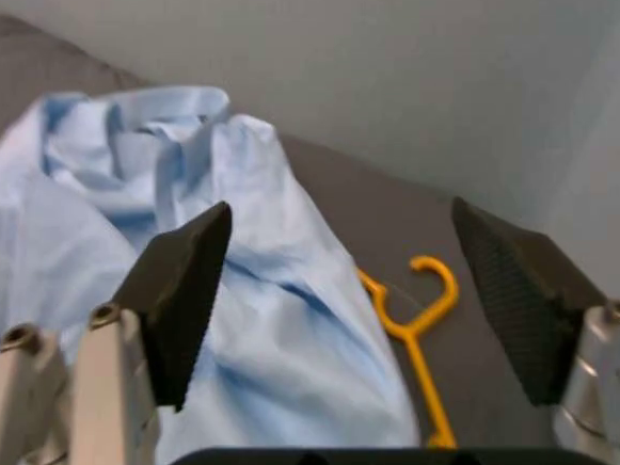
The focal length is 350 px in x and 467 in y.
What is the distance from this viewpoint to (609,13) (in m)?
0.401

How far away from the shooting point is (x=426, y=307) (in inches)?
16.16

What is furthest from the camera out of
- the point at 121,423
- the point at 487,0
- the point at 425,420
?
the point at 487,0

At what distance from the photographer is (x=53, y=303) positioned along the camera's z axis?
1.108 feet

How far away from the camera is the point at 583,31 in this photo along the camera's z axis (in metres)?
0.418

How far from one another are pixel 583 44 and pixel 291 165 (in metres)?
0.414

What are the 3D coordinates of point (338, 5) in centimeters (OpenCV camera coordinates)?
(4.4, -25.9, 52.2)

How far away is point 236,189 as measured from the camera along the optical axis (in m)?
0.399

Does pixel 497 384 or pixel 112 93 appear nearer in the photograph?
pixel 497 384

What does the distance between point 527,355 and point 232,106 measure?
0.648 meters

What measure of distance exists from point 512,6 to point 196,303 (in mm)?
502

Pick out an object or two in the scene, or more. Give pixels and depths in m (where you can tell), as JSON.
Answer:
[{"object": "shirt", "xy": [261, 228], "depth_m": 0.363}, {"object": "hanger", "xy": [419, 320]}]

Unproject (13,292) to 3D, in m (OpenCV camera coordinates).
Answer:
(-0.282, 0.043, 0.330)

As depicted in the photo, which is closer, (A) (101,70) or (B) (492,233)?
(B) (492,233)

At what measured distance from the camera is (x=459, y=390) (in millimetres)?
358

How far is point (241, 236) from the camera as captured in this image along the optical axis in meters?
0.355

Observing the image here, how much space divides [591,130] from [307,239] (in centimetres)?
38.6

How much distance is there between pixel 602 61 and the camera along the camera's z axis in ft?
1.371
